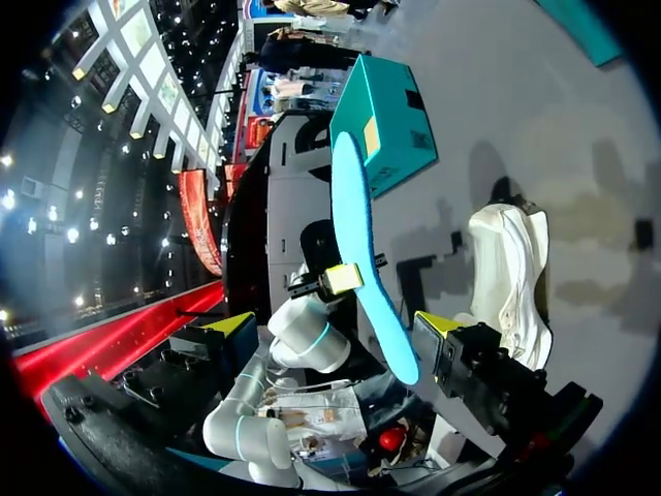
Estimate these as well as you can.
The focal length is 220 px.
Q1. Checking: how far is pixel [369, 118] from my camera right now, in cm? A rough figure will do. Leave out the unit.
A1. 70

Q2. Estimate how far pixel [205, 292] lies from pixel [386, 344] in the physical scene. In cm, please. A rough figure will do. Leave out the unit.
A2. 771

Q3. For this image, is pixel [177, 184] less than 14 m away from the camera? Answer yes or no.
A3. Yes

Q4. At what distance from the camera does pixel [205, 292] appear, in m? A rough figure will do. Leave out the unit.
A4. 6.32

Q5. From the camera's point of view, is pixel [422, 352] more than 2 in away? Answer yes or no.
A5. Yes

